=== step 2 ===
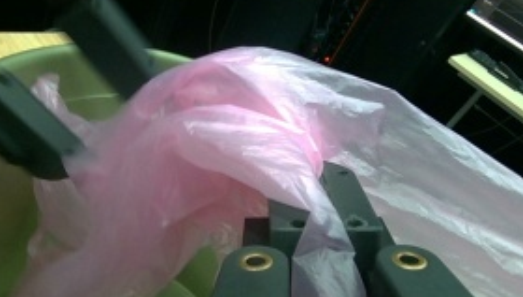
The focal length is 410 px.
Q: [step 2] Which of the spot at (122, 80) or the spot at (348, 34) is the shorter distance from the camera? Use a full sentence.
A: In the comparison between the spot at (122, 80) and the spot at (348, 34), the closer to the camera is the spot at (122, 80).
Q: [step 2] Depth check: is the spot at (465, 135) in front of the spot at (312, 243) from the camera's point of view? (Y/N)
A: N.
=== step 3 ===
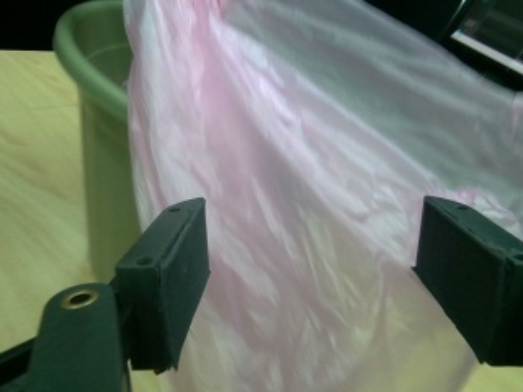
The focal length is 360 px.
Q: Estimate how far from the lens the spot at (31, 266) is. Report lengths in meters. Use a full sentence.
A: The camera depth at the spot at (31, 266) is 0.30m.
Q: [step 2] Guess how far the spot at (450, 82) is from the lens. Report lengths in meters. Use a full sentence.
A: By my estimate, the spot at (450, 82) is 1.74m from the camera.
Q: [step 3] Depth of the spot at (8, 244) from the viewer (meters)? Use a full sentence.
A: The camera sees the spot at (8, 244) at a depth of 0.31m.
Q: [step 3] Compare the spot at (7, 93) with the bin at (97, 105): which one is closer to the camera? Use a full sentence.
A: Of the bin at (97, 105) and the spot at (7, 93), the one nearer the lens is the bin at (97, 105).
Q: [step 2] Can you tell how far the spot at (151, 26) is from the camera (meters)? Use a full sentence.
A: The distance between the lens and the spot at (151, 26) is 1.52m.
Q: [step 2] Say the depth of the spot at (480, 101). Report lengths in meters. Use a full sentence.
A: The spot at (480, 101) has a depth from the camera of 1.68m.
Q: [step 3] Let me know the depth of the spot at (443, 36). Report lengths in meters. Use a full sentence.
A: The distance from the camera to the spot at (443, 36) is 1.56m.
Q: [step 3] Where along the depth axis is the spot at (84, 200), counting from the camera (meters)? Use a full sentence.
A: The image puts the spot at (84, 200) at a depth of 0.37m.
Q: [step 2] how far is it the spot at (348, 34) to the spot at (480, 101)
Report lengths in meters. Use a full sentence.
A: The spot at (480, 101) lies at a distance from the spot at (348, 34) of about 0.68m.
